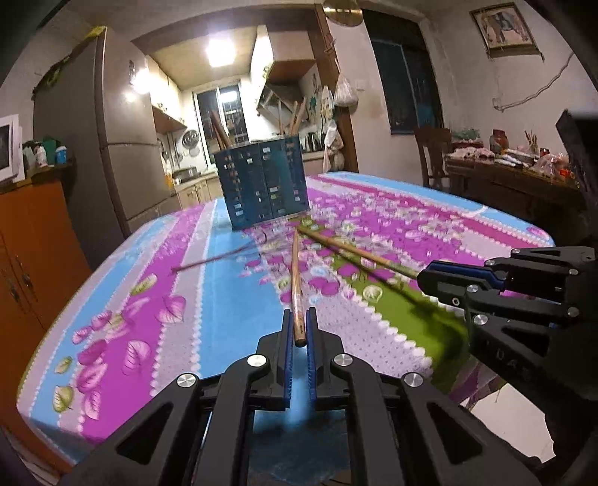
The distance between the lens and the holder at (262, 183) is 36.7 centimetres.
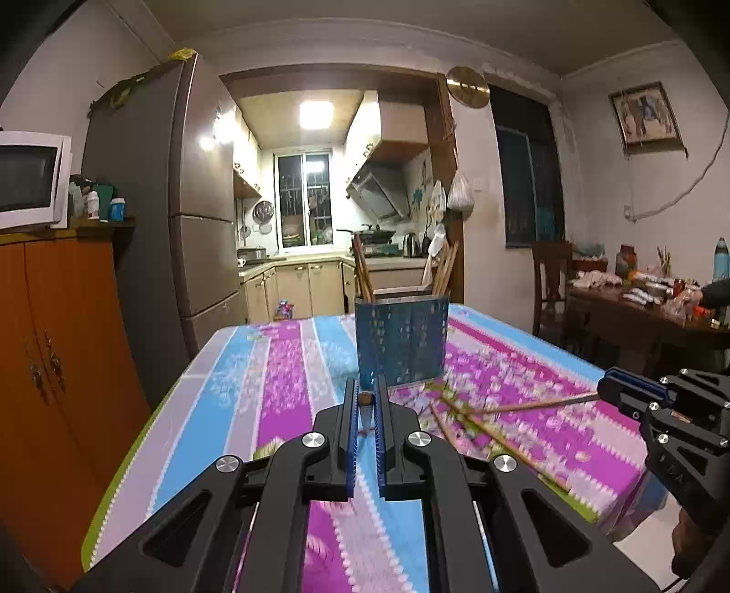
The distance between the lens and the tablecloth at (256, 388) is 44.3 centimetres.
